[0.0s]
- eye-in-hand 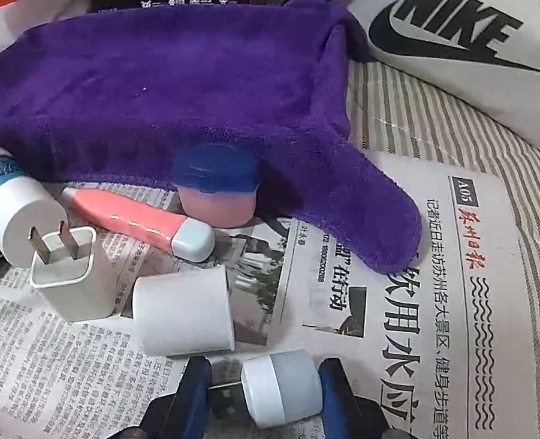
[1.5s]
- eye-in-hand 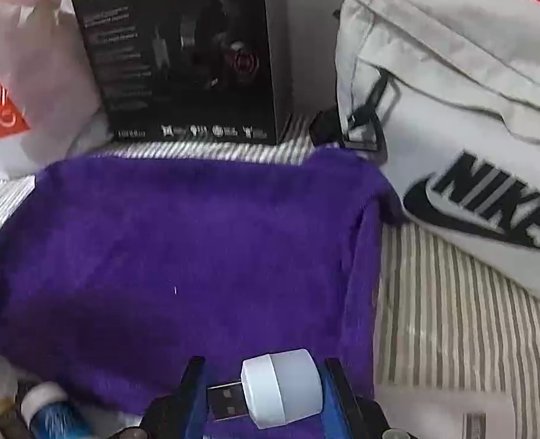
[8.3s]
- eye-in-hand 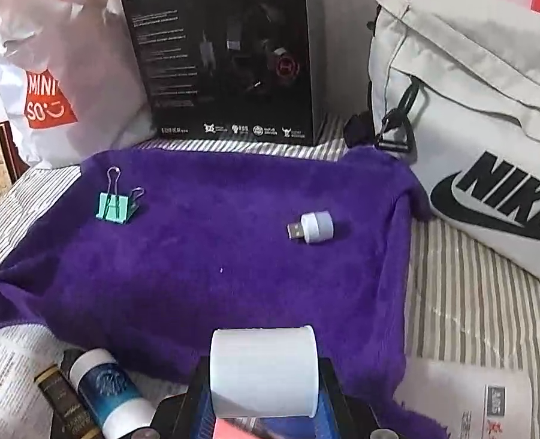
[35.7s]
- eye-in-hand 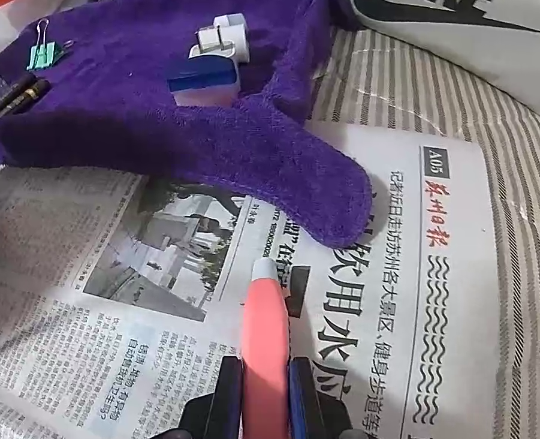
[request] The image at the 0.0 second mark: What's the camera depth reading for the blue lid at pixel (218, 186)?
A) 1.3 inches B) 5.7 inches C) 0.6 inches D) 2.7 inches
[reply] B
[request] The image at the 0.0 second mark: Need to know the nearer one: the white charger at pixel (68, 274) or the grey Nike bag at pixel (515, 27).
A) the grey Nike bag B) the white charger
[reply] B
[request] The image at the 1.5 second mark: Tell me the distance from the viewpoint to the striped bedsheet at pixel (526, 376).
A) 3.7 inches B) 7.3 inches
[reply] B
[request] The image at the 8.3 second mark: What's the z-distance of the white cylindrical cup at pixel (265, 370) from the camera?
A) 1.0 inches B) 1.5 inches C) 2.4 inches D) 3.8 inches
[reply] D
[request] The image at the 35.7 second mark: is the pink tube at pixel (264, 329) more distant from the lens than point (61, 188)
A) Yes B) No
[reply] B
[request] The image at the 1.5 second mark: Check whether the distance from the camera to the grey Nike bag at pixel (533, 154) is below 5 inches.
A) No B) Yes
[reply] A
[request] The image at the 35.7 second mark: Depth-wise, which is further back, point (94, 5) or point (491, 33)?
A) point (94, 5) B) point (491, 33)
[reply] A
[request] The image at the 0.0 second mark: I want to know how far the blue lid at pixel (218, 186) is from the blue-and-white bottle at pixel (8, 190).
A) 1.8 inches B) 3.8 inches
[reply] B
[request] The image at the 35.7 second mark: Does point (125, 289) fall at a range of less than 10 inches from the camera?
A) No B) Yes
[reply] B
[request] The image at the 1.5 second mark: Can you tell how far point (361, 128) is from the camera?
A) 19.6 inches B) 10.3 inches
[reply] B
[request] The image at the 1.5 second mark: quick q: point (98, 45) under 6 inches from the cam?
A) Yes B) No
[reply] B
